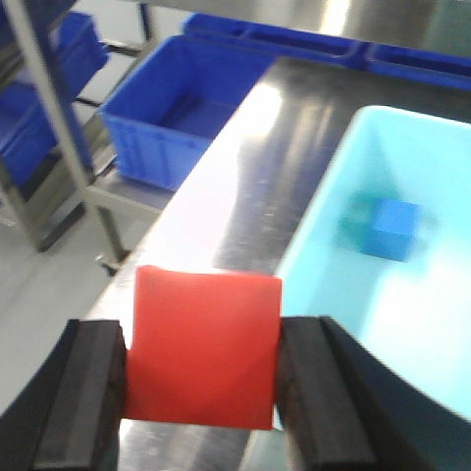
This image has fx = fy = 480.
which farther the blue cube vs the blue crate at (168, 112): the blue crate
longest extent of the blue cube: 5 cm
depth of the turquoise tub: 37 cm
